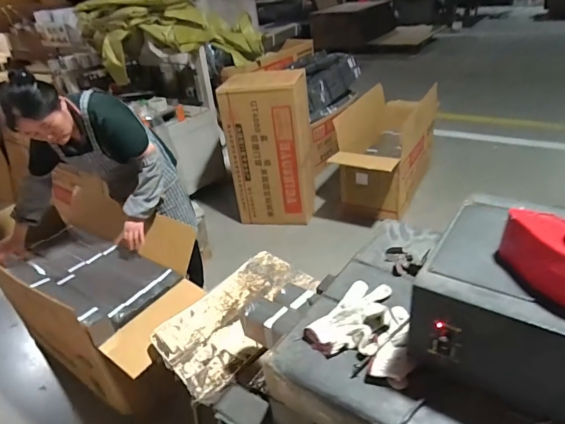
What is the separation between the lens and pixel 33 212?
188.6cm

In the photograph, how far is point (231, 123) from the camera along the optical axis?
8.829ft

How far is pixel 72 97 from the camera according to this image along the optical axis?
158.4 centimetres

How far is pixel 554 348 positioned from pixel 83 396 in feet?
6.034

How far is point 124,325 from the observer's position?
1.543m

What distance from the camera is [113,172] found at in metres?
1.771

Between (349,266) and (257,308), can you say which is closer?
(349,266)

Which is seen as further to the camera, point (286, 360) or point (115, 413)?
point (115, 413)

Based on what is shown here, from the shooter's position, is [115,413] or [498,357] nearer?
[498,357]

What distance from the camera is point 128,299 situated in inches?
63.48

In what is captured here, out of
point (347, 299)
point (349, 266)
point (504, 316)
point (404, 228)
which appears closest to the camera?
point (504, 316)

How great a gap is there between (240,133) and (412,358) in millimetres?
2238

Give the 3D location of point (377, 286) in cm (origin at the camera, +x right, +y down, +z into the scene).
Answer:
(20.2, 15.8, 85.9)

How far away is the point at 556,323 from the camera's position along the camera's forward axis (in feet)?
1.644

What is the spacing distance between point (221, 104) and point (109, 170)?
3.608 feet

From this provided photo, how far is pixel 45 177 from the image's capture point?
5.968 feet

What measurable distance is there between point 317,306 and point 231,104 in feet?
6.689

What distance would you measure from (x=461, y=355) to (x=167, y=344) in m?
0.999

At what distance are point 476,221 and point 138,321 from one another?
1.309 m

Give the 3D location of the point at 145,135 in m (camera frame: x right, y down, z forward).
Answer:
(-0.614, -0.344, 1.807)

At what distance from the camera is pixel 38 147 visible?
168.4cm

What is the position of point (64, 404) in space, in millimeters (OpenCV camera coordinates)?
(-1039, 920, 1920)

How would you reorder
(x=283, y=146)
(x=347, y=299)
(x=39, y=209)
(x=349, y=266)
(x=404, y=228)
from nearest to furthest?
(x=347, y=299)
(x=349, y=266)
(x=404, y=228)
(x=39, y=209)
(x=283, y=146)
